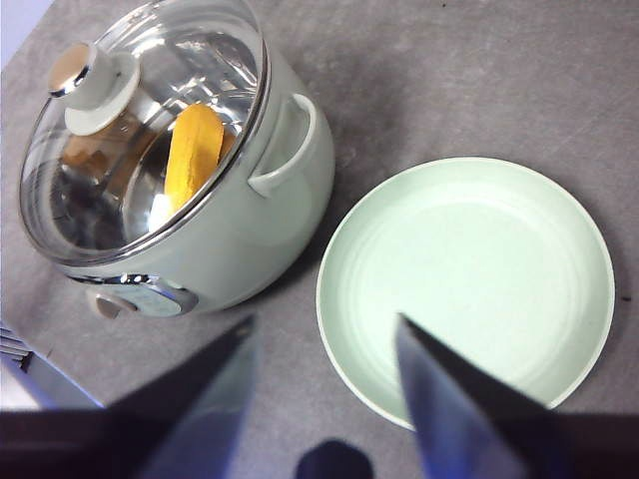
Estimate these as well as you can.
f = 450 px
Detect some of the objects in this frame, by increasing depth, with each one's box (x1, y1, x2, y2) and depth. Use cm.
light green plate: [317, 158, 614, 427]; 33.0 cm
white electric pot: [21, 0, 334, 316]; 43.1 cm
glass lid: [20, 0, 266, 265]; 45.5 cm

